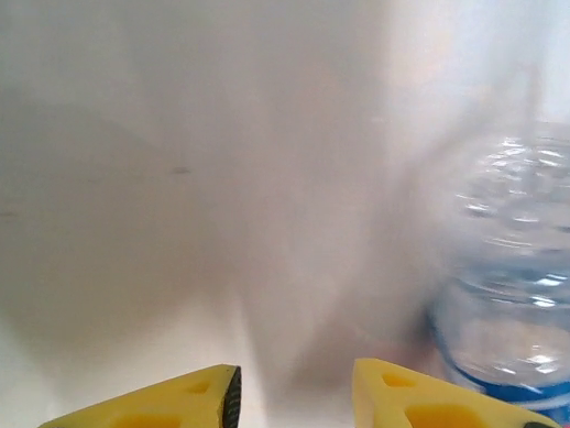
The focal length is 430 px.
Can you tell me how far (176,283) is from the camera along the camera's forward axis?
0.099 meters

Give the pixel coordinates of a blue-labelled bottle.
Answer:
(534, 308)

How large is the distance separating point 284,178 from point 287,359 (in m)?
0.063

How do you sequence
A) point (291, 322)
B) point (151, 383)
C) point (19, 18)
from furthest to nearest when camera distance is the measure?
point (291, 322) → point (151, 383) → point (19, 18)

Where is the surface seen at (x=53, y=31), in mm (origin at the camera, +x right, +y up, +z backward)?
(-35, 28, -66)

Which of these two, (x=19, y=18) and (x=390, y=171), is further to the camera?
(x=390, y=171)

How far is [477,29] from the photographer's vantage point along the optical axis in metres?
0.132

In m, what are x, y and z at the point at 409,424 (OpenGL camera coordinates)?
(0.019, -0.031, -0.064)

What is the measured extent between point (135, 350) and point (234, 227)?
3.6 cm

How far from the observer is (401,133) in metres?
0.128

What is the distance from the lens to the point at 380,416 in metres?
0.067

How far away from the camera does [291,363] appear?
13.9 cm

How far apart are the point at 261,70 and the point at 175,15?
21 millimetres

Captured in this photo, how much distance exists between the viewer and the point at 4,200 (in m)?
0.070

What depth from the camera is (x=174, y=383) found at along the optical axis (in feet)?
0.256

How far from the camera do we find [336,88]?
0.347ft

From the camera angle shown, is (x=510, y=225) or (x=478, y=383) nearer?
(x=478, y=383)

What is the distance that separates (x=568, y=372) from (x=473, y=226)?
0.203ft
